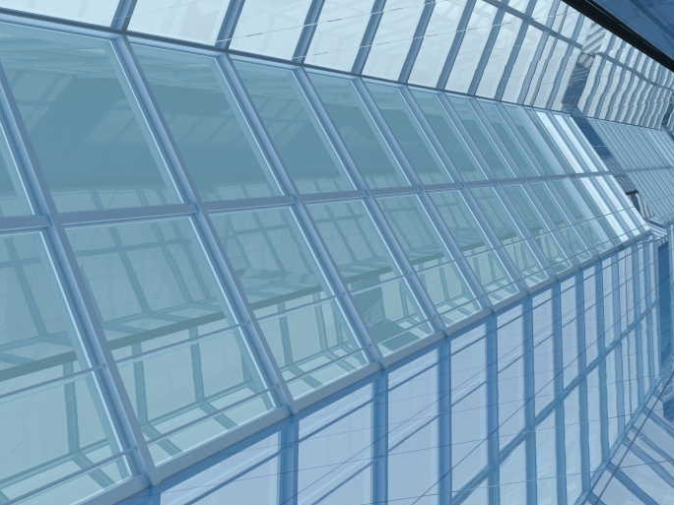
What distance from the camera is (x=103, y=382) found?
7.40 metres

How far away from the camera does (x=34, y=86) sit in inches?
2083

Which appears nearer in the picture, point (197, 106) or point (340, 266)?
point (340, 266)

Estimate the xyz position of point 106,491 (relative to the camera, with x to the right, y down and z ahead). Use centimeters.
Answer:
(-166, 165, 689)

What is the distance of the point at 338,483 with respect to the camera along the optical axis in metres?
5.45

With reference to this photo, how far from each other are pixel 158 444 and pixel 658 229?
1306 inches

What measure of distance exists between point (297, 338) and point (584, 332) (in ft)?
108

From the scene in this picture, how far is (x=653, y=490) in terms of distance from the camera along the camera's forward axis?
3711 millimetres

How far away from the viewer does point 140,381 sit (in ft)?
163

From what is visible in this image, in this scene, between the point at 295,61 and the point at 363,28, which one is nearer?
the point at 363,28

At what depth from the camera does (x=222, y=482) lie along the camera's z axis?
21.3 ft

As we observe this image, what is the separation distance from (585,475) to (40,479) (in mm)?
53469

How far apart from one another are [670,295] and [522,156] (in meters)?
27.9

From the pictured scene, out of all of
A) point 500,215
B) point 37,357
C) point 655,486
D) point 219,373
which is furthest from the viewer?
point 37,357

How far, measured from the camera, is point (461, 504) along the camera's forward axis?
4311mm

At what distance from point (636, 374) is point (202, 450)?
3.69 meters

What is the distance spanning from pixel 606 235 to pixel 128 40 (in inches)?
648

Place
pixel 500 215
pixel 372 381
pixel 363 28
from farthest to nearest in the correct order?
pixel 500 215 → pixel 363 28 → pixel 372 381

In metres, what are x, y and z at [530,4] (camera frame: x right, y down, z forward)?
(2.33, -2.91, 9.61)

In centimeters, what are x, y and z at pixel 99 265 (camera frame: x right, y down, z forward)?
(-1366, 50, 5082)

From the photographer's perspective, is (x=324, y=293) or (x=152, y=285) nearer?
(x=324, y=293)

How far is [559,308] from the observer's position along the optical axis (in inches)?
468

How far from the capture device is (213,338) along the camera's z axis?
4586 cm
